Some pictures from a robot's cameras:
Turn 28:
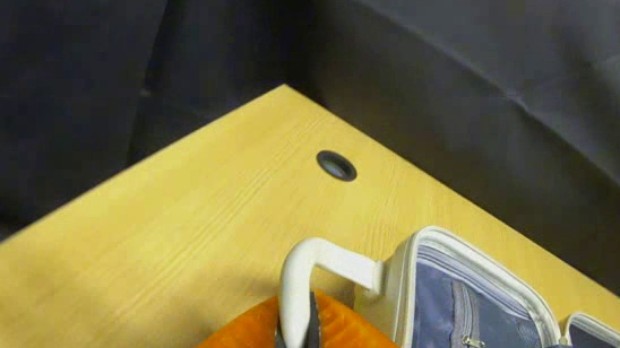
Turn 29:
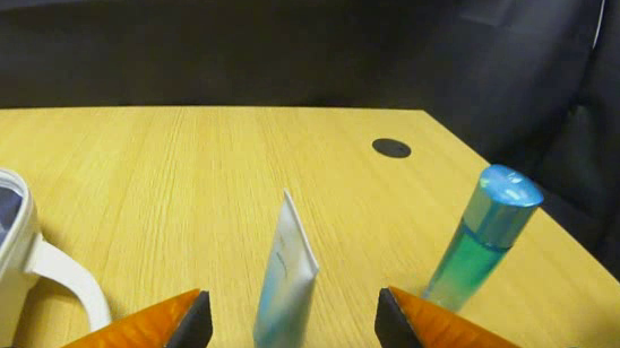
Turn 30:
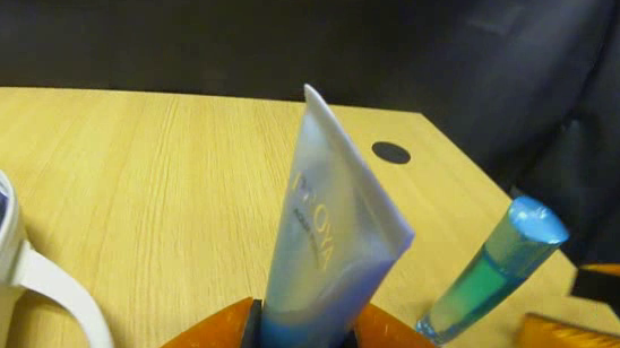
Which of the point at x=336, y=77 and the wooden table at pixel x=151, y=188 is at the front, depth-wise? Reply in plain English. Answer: The wooden table at pixel x=151, y=188 is closer.
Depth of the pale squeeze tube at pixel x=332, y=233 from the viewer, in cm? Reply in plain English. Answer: That's 8.5 cm.
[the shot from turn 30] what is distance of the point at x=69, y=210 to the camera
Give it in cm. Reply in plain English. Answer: It's about 24.1 cm away.
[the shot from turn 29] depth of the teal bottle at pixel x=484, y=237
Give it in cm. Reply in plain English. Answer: Around 15.4 cm.
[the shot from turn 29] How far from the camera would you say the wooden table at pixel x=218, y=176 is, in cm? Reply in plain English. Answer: Looks like 34.8 cm.
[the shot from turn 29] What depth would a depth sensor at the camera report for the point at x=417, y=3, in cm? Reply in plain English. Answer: Somewhere near 45.0 cm.
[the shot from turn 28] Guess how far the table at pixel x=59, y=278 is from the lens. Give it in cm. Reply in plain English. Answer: The table at pixel x=59, y=278 sits about 15.0 cm away.
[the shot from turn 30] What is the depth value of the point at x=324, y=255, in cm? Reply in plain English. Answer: I'd say 8.7 cm.
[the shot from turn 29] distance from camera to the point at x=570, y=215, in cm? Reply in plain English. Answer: 60.1 cm or so.
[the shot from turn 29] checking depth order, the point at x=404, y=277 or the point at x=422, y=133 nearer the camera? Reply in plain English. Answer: The point at x=404, y=277 sits closer.
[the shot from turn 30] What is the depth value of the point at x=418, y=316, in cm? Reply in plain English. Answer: Depth: 24.2 cm.
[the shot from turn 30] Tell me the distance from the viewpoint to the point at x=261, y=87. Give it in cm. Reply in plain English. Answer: Around 46.3 cm.
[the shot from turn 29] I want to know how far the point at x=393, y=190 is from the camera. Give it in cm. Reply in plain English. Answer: About 36.9 cm.
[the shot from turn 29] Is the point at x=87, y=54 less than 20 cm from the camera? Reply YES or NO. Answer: NO
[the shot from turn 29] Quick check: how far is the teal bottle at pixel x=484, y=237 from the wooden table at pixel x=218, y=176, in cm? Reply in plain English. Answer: Roughly 26.2 cm in a straight line.
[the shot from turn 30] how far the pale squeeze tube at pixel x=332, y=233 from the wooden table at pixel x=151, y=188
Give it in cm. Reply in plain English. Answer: That's roughly 25.1 cm.
